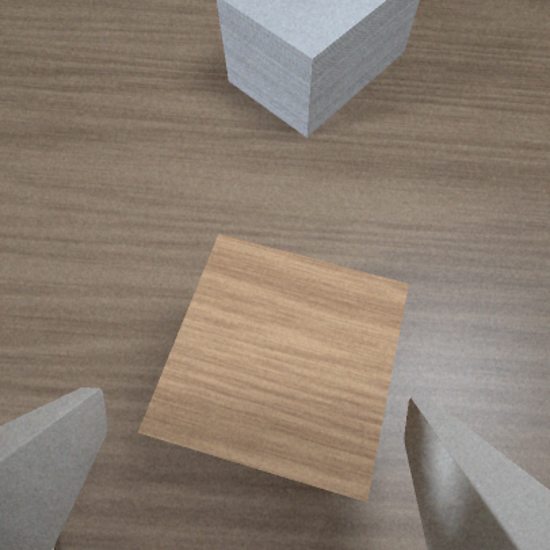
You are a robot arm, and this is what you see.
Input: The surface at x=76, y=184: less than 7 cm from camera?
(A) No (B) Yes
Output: (A)
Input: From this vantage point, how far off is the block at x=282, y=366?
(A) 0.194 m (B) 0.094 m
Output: (B)
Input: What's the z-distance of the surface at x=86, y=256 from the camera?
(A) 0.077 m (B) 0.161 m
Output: (B)
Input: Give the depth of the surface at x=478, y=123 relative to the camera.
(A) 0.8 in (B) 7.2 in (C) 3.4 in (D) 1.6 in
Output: (B)
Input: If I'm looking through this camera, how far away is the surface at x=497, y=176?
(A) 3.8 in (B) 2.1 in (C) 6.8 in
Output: (C)
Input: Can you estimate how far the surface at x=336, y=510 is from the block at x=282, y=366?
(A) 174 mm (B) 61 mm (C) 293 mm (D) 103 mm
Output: (B)
